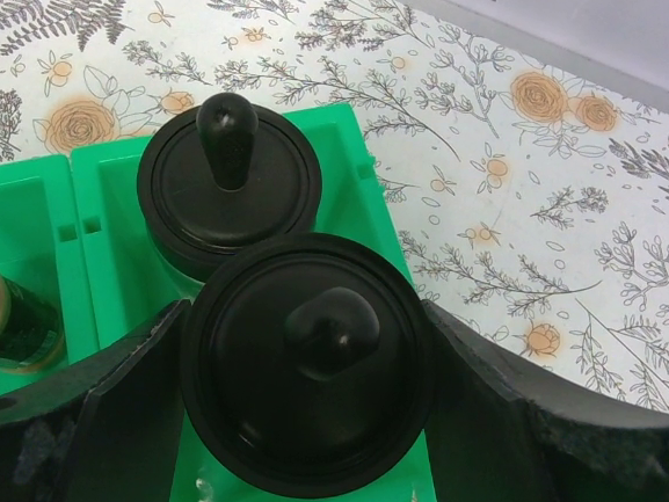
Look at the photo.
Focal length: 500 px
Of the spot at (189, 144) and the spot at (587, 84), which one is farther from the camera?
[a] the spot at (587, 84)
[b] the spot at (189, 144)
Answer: a
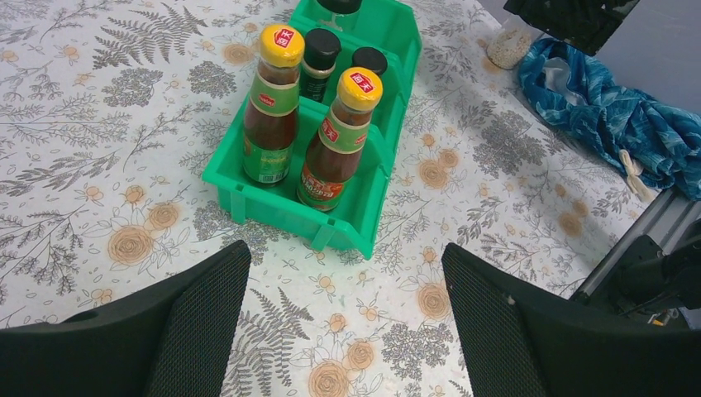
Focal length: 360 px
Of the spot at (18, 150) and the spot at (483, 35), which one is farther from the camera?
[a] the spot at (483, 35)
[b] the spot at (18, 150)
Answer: a
